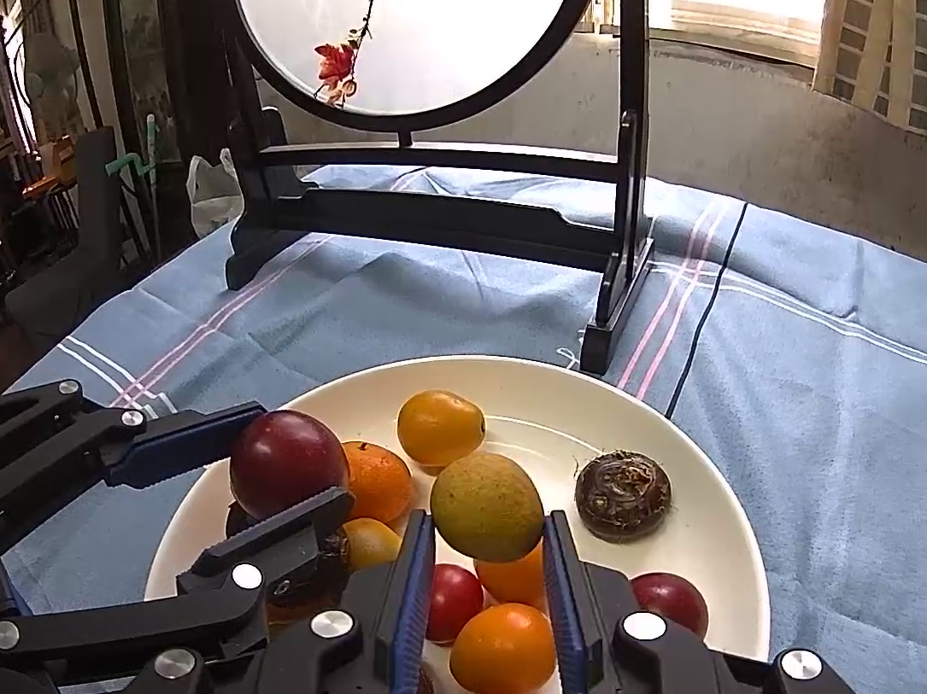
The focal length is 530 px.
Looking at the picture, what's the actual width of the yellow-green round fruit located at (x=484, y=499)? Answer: Roughly 1.0 inches.
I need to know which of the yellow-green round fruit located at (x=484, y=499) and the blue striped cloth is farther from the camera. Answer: The blue striped cloth, it's more distant.
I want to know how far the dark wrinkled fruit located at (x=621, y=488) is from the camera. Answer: It's 8.6 inches away.
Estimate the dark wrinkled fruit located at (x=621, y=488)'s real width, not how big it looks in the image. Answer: That'd be about 1.7 inches.
